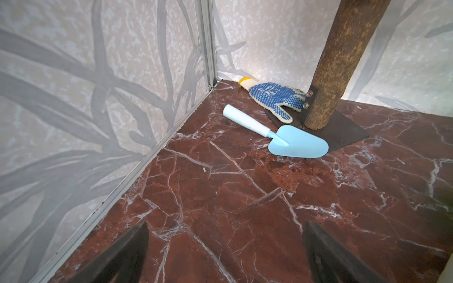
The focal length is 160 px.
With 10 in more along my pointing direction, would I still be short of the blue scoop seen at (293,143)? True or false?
False.
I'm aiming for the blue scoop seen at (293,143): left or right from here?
right
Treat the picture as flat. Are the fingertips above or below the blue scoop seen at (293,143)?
Below.
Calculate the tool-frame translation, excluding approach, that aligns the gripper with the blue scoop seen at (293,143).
Right by 4.8 in, down by 1.8 in.
